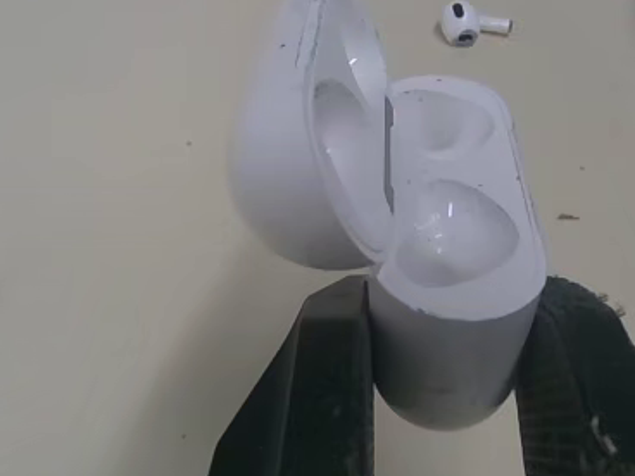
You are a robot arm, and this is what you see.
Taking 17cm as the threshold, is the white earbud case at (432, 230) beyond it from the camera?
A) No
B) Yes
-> A
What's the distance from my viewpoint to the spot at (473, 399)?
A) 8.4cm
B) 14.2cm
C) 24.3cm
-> A
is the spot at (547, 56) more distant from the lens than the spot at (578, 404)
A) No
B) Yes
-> B
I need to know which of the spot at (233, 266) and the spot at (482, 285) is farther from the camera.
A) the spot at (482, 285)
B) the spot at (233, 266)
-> B
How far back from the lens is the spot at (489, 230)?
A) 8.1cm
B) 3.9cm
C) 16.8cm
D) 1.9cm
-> A
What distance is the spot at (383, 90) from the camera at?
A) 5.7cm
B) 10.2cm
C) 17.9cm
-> B
